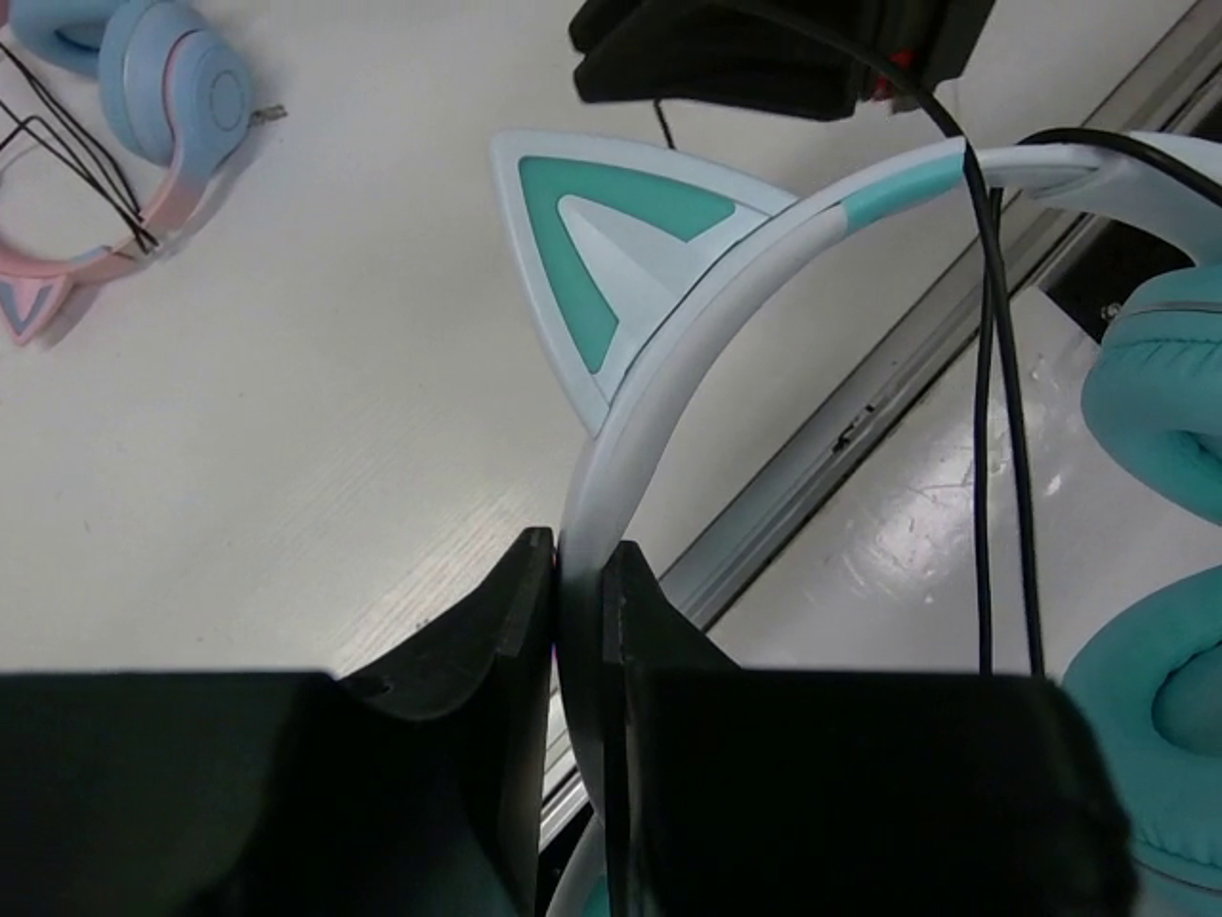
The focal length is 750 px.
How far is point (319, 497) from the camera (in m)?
0.45
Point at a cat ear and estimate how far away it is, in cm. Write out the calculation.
Location: (617, 224)
Edges: (493, 145), (677, 303)
Apparent span = √((677 − 493)² + (303 − 145)²) = 243 px
Real span ≈ 3.9 cm
Depth = focal length × real span ÷ apparent span = 750 × 3.9 ÷ 243 = 12.0 cm
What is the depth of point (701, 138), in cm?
48.1
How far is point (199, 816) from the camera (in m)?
0.03
